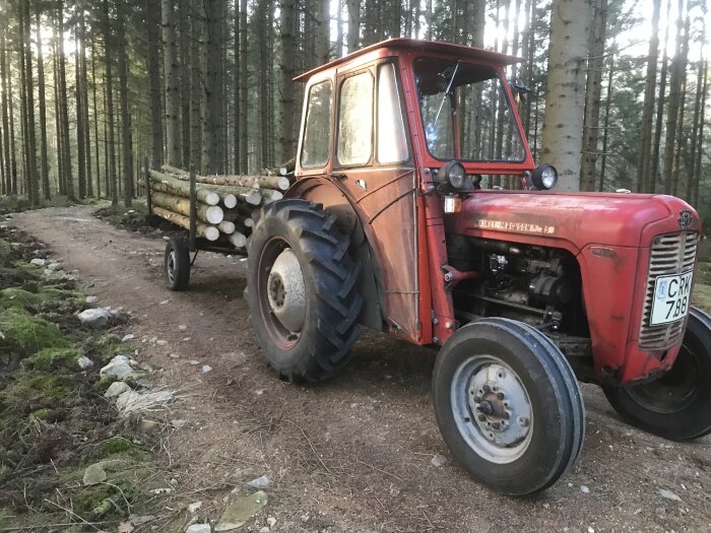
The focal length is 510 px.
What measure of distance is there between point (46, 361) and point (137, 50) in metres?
21.8

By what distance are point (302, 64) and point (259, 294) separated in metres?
21.2

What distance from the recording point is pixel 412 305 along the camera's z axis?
359 centimetres

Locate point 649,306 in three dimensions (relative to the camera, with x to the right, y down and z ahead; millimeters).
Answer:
(1630, 220, 2822)

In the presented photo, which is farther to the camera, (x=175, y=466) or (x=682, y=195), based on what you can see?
(x=682, y=195)

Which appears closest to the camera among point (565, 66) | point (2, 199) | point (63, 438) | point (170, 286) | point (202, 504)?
point (202, 504)

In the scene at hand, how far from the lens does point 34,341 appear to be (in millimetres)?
4465

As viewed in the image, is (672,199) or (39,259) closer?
(672,199)

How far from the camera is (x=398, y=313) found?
3732mm

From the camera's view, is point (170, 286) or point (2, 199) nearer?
point (170, 286)

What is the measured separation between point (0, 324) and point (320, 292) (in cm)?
298

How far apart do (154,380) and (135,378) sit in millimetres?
153

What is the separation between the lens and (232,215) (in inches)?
274

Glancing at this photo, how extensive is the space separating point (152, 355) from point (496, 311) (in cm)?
321

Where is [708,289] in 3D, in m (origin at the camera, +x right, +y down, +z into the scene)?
(5.40, 0.36, 7.79)

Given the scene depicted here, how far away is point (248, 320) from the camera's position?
585 centimetres

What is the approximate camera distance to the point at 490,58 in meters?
4.05

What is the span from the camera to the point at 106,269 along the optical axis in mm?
8250

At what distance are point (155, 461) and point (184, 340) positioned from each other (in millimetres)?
2268

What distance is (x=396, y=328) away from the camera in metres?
3.79

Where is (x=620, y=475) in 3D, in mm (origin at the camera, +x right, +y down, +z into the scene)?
(1519, 1201, 2924)

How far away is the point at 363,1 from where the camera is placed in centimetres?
2319

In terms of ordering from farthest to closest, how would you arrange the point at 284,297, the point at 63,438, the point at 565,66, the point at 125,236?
the point at 125,236 > the point at 565,66 > the point at 284,297 > the point at 63,438
